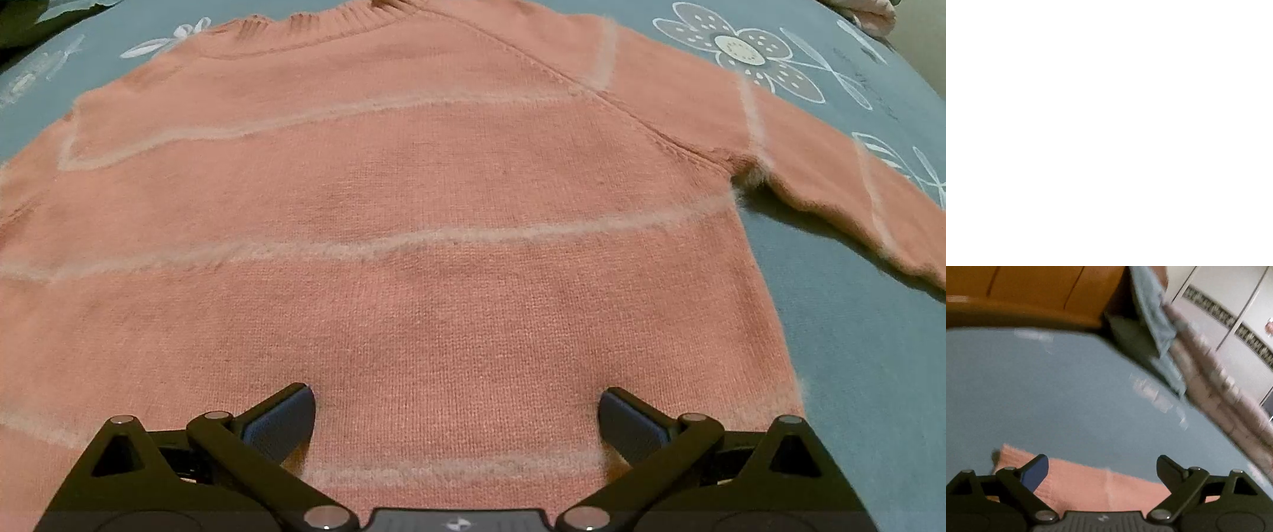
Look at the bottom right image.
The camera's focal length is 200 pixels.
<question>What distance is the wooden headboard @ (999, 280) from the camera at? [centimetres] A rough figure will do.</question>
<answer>29 cm</answer>
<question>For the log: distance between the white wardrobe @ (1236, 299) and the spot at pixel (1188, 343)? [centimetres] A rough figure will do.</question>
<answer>180 cm</answer>
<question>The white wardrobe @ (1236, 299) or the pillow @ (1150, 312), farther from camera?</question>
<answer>the white wardrobe</answer>
